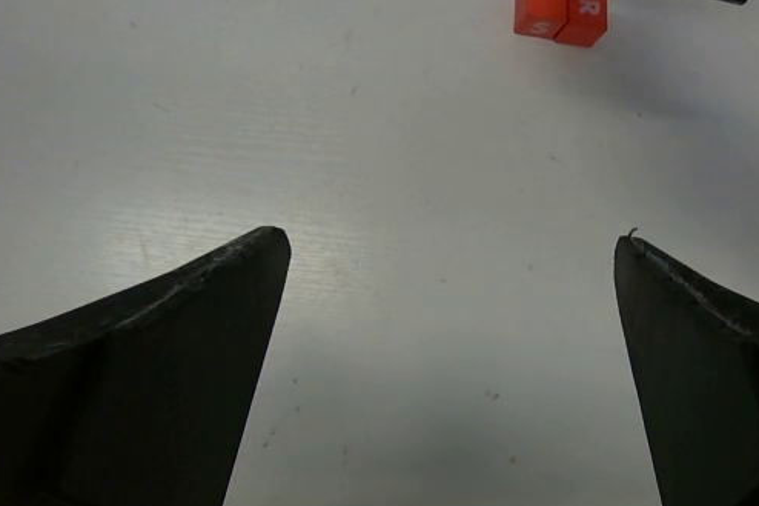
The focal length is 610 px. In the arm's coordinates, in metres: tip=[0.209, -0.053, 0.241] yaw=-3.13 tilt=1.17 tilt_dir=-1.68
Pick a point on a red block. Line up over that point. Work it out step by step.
Red block: pixel (541, 2)
Where the gripper would land: (363, 304)
Error right in the image ~ 0.105 m
Error up in the image ~ 0.200 m
Image right, in the arm's axes = (cos(yaw), sin(yaw)) = (cos(-3.13), sin(-3.13)) = (-1.000, -0.012)
Image up, in the arm's axes = (-sin(yaw), cos(yaw)) = (0.012, -1.000)
Move = error right * image right + error up * image up = 0.105 * (-1.000, -0.012) + 0.200 * (0.012, -1.000) = (-0.103, -0.201) m
Target = tip + move = (0.209, -0.053) + (-0.103, -0.201) = (0.106, -0.254) m
Length of the move = sqrt((-0.103)**2 + (-0.201)**2) = 0.226 m
Already lined up (within 0.02 m)? 0.226 >= 0.02, so no
